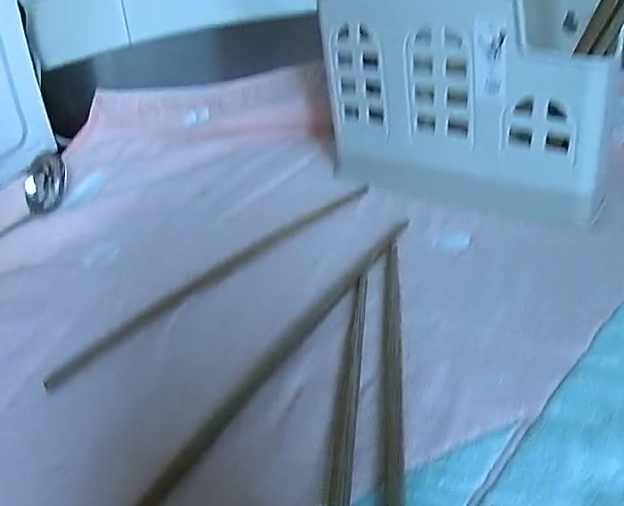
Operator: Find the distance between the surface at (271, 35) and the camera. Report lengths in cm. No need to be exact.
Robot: Roughly 51 centimeters.
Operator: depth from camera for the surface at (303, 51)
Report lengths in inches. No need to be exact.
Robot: Roughly 20 inches.
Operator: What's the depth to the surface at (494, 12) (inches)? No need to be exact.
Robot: Roughly 11 inches.
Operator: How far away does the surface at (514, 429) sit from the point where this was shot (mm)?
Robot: Roughly 185 millimeters.
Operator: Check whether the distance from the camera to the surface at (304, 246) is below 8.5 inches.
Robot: No.
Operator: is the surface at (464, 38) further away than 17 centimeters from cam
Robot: Yes.
